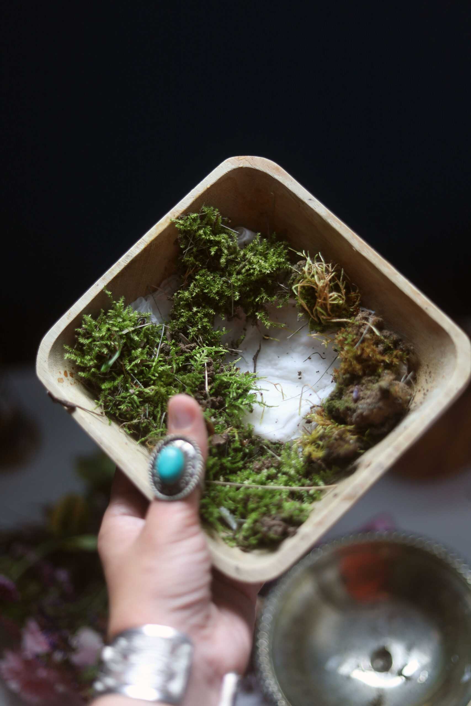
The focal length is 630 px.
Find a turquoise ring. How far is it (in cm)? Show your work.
Pixel: (175, 467)
Edge pixels: (167, 499), (183, 436)
Size in the image = sqrt((183 - 167)^2 + (499 - 436)^2) = 65 px
True size: about 2.8 cm
Distance from the camera = focal length * true size / size in the image = 630 * 2.8 / 65 = 27.1 cm
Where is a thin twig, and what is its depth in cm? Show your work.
Pixel: (268, 486)
Edge pixels: (206, 482), (336, 486)
Size in the image = sqrt((336 - 206)^2 + (486 - 482)^2) = 130 px
True size: about 5.9 cm
Distance from the camera = focal length * true size / size in the image = 630 * 5.9 / 130 = 28.6 cm
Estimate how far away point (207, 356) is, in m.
0.318
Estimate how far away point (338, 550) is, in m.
0.402
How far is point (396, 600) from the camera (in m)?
0.407
